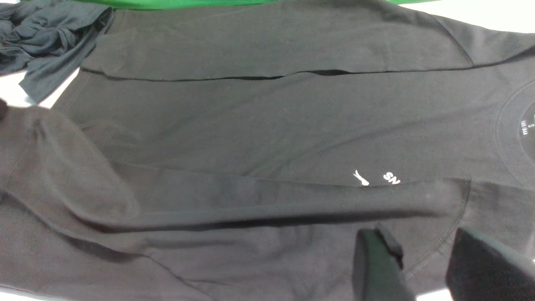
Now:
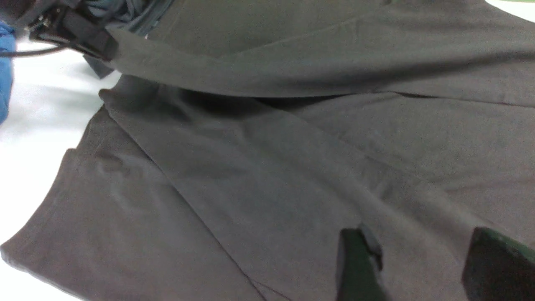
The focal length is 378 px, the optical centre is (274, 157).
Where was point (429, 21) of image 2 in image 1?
[320, 27]
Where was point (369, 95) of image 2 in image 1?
[277, 85]
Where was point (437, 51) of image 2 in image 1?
[328, 46]
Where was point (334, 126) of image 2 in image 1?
[249, 112]
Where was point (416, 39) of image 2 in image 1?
[311, 41]
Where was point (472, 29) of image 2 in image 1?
[354, 28]
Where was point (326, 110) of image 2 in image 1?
[242, 100]
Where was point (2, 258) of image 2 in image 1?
out of view
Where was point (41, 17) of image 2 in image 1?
moved
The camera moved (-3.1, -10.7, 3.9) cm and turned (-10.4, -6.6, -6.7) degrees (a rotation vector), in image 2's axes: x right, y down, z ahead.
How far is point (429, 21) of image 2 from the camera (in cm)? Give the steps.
Match in image 1: (320, 27)
Lens distortion: small
Without the rotation = (320, 27) rotated by (10.4, 6.6, 6.7) degrees = (392, -50)
Parallax in y = -50 - 21 = -71 px
Pixels from centre = -50 - 157 = -207 px
Depth = (focal length × move down - pixels from centre × move ahead) / parallax = (378 × (-10.7) - (-207) × 3.9) / (-71) = (-4044.6 - (-807.3)) / (-71) = -3237.3 / (-71) = 45.6 cm
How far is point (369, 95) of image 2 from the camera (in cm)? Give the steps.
Match in image 1: (277, 85)
Lens distortion: small
Without the rotation = (277, 85) rotated by (10.4, 6.6, 6.7) degrees = (335, 13)
Parallax in y = 13 - 95 = -82 px
Pixels from centre = 13 - 157 = -144 px
Depth = (focal length × move down - pixels from centre × move ahead) / parallax = (378 × (-10.7) - (-144) × 3.9) / (-82) = (-4044.6 - (-561.6)) / (-82) = -3483 / (-82) = 42.5 cm
